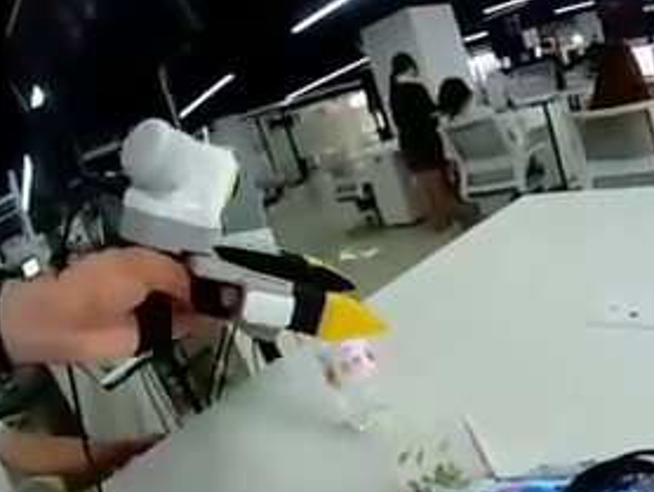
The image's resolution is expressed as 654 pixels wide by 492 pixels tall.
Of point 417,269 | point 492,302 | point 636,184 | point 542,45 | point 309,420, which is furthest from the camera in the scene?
point 542,45

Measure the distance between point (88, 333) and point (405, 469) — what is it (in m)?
0.260

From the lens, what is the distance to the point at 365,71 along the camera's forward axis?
212.03 inches

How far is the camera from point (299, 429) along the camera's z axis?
22.42 inches

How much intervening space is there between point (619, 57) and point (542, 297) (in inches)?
68.49

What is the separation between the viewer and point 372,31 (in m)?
5.106

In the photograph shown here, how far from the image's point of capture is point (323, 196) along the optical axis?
5.124 meters

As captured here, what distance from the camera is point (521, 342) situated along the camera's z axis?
0.565 meters

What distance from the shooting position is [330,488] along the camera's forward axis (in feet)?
1.456

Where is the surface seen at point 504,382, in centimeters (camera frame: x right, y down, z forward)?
(19.1, 14.7, 50.0)

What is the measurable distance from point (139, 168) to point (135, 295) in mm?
74

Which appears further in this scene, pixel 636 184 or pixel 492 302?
pixel 636 184

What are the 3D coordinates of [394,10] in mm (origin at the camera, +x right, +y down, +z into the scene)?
(657, -2721, 5238)

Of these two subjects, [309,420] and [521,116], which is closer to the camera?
[309,420]

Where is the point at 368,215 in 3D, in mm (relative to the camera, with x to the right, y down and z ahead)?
(402, -304, 4900)

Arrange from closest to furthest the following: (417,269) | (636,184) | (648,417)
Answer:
(648,417) < (417,269) < (636,184)

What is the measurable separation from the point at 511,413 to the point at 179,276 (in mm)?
341

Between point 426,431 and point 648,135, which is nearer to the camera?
point 426,431

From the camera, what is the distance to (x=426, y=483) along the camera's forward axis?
354mm

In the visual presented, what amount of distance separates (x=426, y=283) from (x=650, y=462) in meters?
0.626

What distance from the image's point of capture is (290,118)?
5307 millimetres

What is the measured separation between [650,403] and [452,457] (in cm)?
19.7

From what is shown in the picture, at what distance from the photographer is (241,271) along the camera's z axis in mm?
307
